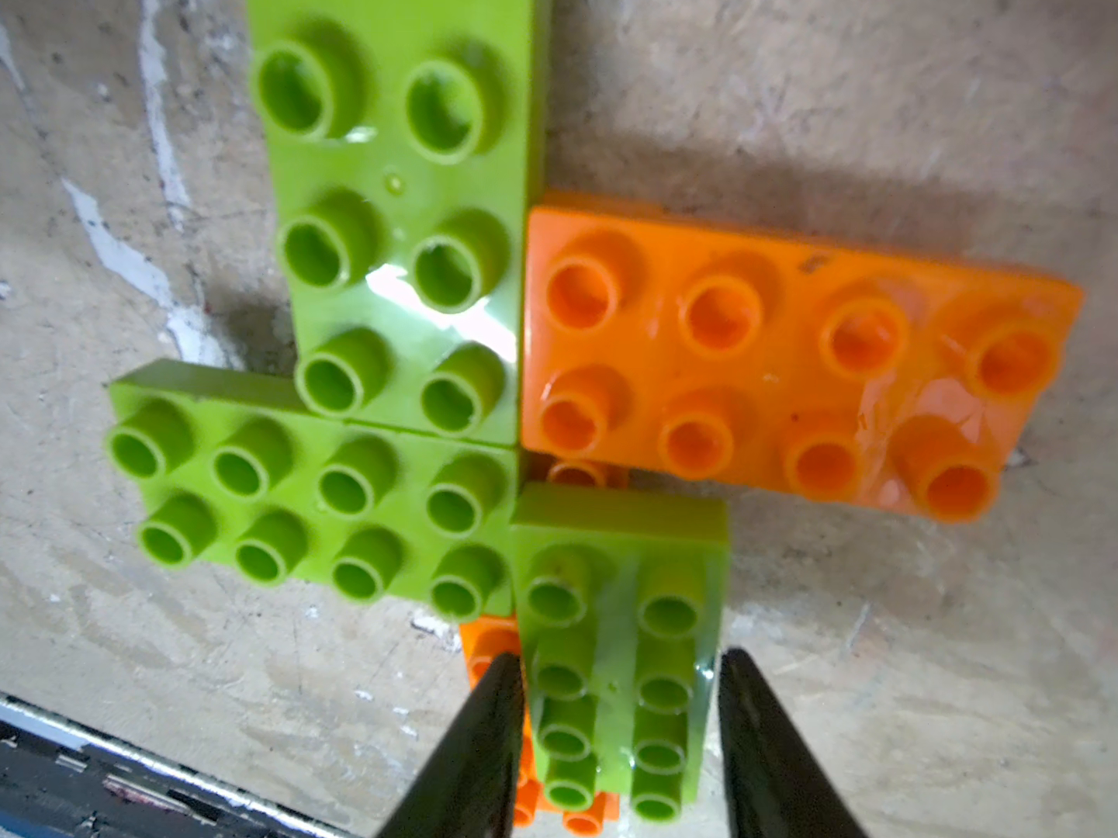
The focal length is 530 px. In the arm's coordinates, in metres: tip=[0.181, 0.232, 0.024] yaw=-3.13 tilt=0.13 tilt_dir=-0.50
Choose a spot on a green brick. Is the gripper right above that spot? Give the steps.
Green brick: at (399, 15)
Spot straight below the gripper: (619, 683)
Offset right in the picture ≈ -0.023 m
Offset up in the picture ≈ 0.095 m
Picture right, in the arm's axes = (cos(yaw), sin(yaw)) = (cos(-3.13), sin(-3.13)) = (-1.000, -0.012)
Picture up, in the arm's axes = (-sin(yaw), cos(yaw)) = (0.012, -1.000)
Move = offset right × picture right + offset up × picture up = -0.023 × (-1.000, -0.012) + 0.095 × (0.012, -1.000) = (0.024, -0.095) m
Goal = tip + move = (0.181, 0.232) + (0.024, -0.095) = (0.205, 0.137) m
Length of the move = √(0.024² + (-0.095)²) = 0.098 m
Lined up (within 0.02 m)? 0.098 ≥ 0.02, so no
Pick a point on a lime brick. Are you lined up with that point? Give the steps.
Lime brick: at (616, 558)
Spot straight below the gripper: (619, 683)
Offset right in the picture ≈ 0.000 m
Offset up in the picture ≈ 0.033 m
Picture right, in the arm's axes = (cos(yaw), sin(yaw)) = (cos(-3.13), sin(-3.13)) = (-1.000, -0.012)
Picture up, in the arm's axes = (-sin(yaw), cos(yaw)) = (0.012, -1.000)
Move = offset right × picture right + offset up × picture up = 0.000 × (-1.000, -0.012) + 0.033 × (0.012, -1.000) = (0.000, -0.033) m
Goal = tip + move = (0.181, 0.232) + (0.000, -0.033) = (0.181, 0.199) m
Length of the move = √(0.000² + (-0.033)²) = 0.033 m
Lined up (within 0.02 m)? 0.033 ≥ 0.02, so no
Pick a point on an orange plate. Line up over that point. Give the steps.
Orange plate: at (833, 374)
Spot straight below the gripper: (619, 683)
Offset right in the picture ≈ 0.027 m
Offset up in the picture ≈ 0.060 m
Picture right, in the arm's axes = (cos(yaw), sin(yaw)) = (cos(-3.13), sin(-3.13)) = (-1.000, -0.012)
Picture up, in the arm's axes = (-sin(yaw), cos(yaw)) = (0.012, -1.000)
Move = offset right × picture right + offset up × picture up = 0.027 × (-1.000, -0.012) + 0.060 × (0.012, -1.000) = (-0.026, -0.060) m
Goal = tip + move = (0.181, 0.232) + (-0.026, -0.060) = (0.155, 0.172) m
Length of the move = √((-0.026)² + (-0.060)²) = 0.065 m
Already lined up (within 0.02 m)? 0.065 ≥ 0.02, so no
